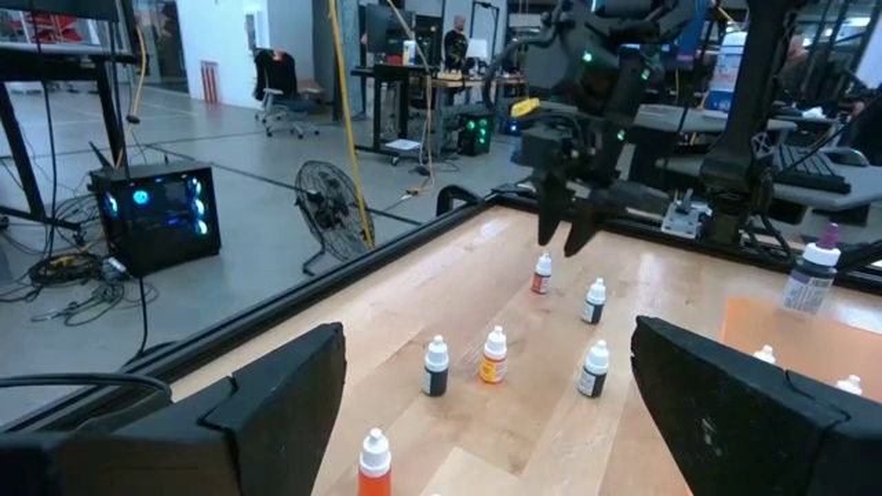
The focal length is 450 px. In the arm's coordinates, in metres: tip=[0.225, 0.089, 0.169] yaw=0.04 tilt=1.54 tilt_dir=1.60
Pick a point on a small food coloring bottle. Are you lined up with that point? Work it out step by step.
Small food coloring bottle: pixel (494, 346)
Spot straight below the gripper: below the picture
Error right in the picture: about 0.043 m
Error up in the picture: about 0.212 m
Picture right, in the arm's axes = (cos(yaw), sin(yaw)) = (cos(0.04), sin(0.04)) = (0.999, 0.040)
Picture up, in the arm's axes = (-sin(yaw), cos(yaw)) = (-0.040, 0.999)
Move = error right * picture right + error up * picture up = 0.043 * (0.999, 0.040) + 0.212 * (-0.040, 0.999) = (0.034, 0.214) m
Target = tip + move = (0.225, 0.089) + (0.034, 0.214) = (0.259, 0.303) m
Length of the move = sqrt(0.034^2 + 0.214^2) = 0.217 m
Lined up (within 0.02 m)? 0.217 >= 0.02, so no
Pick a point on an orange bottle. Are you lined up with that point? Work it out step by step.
Orange bottle: pixel (375, 460)
Spot straight below the gripper: below the picture
Error right in the picture: about -0.036 m
Error up in the picture: about 0.097 m
Picture right, in the arm's axes = (cos(yaw), sin(yaw)) = (cos(0.04), sin(0.04)) = (0.999, 0.040)
Picture up, in the arm's axes = (-sin(yaw), cos(yaw)) = (-0.040, 0.999)
Move = error right * picture right + error up * picture up = -0.036 * (0.999, 0.040) + 0.097 * (-0.040, 0.999) = (-0.040, 0.095) m
Target = tip + move = (0.225, 0.089) + (-0.040, 0.095) = (0.185, 0.184) m
Length of the move = sqrt((-0.040)^2 + 0.095^2) = 0.103 m
Lined up (within 0.02 m)? 0.103 >= 0.02, so no
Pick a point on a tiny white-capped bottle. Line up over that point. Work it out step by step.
Tiny white-capped bottle: pixel (596, 298)
Spot straight below the gripper: below the picture
Error right in the picture: about 0.160 m
Error up in the picture: about 0.314 m
Picture right, in the arm's axes = (cos(yaw), sin(yaw)) = (cos(0.04), sin(0.04)) = (0.999, 0.040)
Picture up, in the arm's axes = (-sin(yaw), cos(yaw)) = (-0.040, 0.999)
Move = error right * picture right + error up * picture up = 0.160 * (0.999, 0.040) + 0.314 * (-0.040, 0.999) = (0.147, 0.320) m
Target = tip + move = (0.225, 0.089) + (0.147, 0.320) = (0.372, 0.409) m
Length of the move = sqrt(0.147^2 + 0.320^2) = 0.352 m
Lined up already (within 0.02 m)? 0.352 >= 0.02, so no
